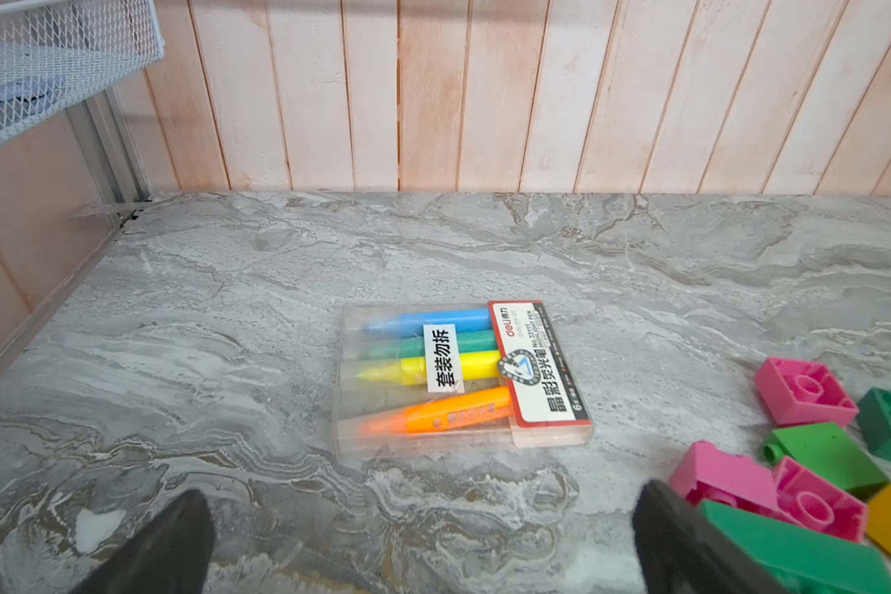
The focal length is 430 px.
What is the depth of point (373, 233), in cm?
38.8
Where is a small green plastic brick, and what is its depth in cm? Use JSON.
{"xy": [831, 569], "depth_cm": 16.8}
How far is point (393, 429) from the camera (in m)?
0.224
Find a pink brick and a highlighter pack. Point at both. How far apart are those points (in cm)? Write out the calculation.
Pink brick: at (802, 392), depth ≈ 24.3 cm
Highlighter pack: at (453, 376), depth ≈ 24.6 cm
Gap in the image plane ≈ 19.6 cm
Depth gap = 24.6 − 24.3 = 0.3 cm
Total distance = √(gap in the image plane² + depth gap²) = √(19.6² + 0.3²) = 19.6 cm
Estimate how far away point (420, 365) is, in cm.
25.5
